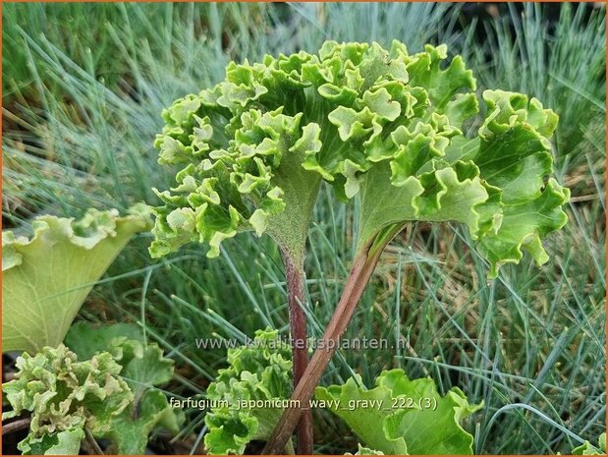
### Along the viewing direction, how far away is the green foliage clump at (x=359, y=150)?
Roughly 20.8 inches.

